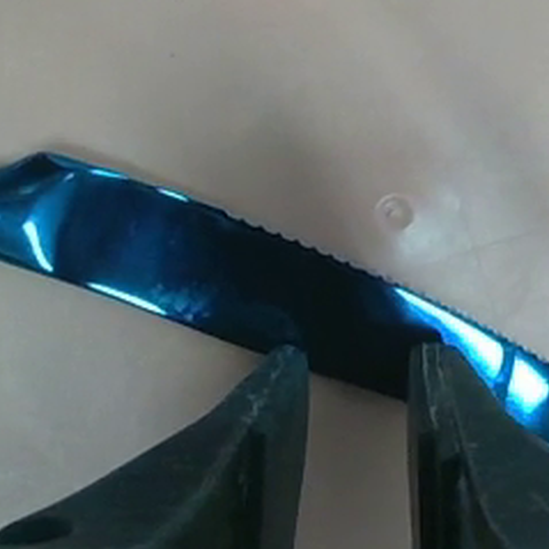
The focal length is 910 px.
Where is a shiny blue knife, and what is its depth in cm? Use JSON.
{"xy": [86, 226], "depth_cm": 14.4}
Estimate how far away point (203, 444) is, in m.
0.098
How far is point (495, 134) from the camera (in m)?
0.152
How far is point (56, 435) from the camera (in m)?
0.146
